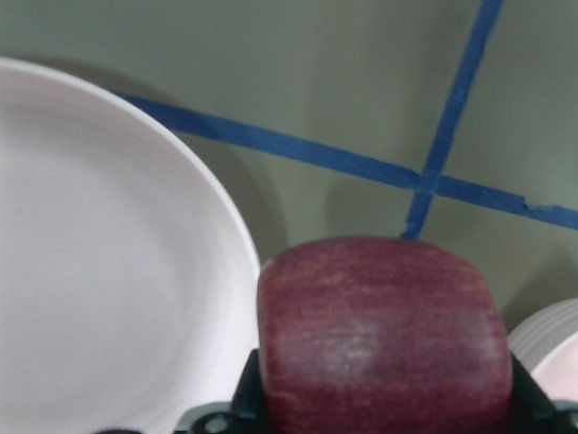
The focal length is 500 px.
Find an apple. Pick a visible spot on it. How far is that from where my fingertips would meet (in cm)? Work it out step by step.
Where the fingertips would meet: pixel (380, 373), depth ≈ 15.9 cm
Apple: pixel (386, 356), depth ≈ 11.7 cm
Ahead = object depth - fingertip depth = 11.7 - 15.9 = -4.2 cm
Right of the fingertips ≈ -0.2 cm
Down from the fingertips ≈ -1.4 cm
Distance = sqrt(ahead^2 + right^2 + down^2) = sqrt((-4.2)^2 + (-0.2)^2 + (-1.4)^2) = 4.4 cm
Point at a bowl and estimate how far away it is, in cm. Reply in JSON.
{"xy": [127, 262], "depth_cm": 21.3}
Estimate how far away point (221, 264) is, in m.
0.21
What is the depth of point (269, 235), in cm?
22.7
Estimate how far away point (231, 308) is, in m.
0.22
